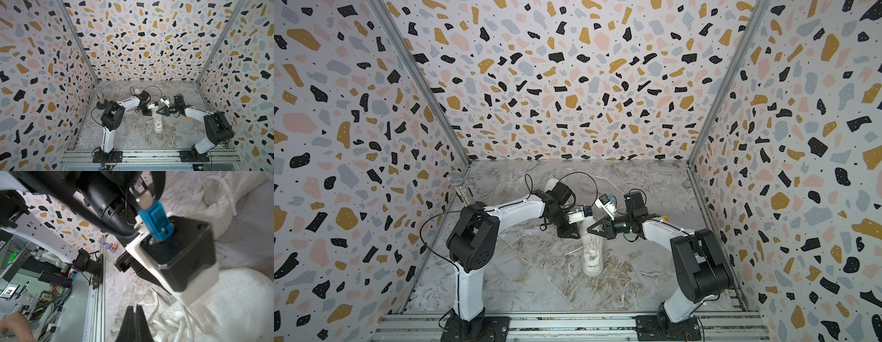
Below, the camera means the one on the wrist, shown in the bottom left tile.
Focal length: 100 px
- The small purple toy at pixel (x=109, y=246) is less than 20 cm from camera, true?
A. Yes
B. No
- B
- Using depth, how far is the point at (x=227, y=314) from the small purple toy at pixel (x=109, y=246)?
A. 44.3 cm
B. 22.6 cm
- A
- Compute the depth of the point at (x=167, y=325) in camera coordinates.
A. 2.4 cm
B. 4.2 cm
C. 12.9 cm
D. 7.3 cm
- C
